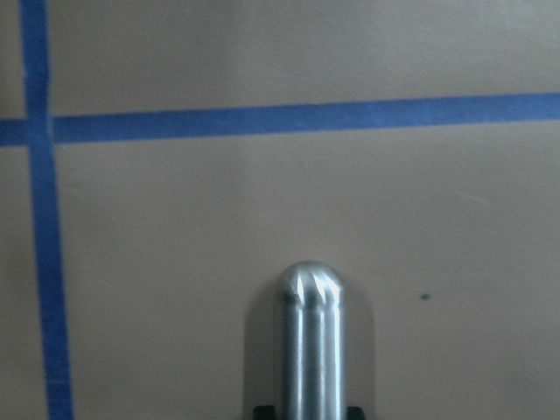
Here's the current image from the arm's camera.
How far back from the lens is pixel (x=129, y=203) (inches)?
5.8 inches
Along the viewing direction, how far away is pixel (x=84, y=318) (inches)?
5.9 inches
Tell me how far into the scene pixel (x=253, y=251) sits, measured from the camera. [inches]
5.9 inches
Between pixel (x=244, y=170) and pixel (x=197, y=113), how far is it (inches)?
1.0 inches
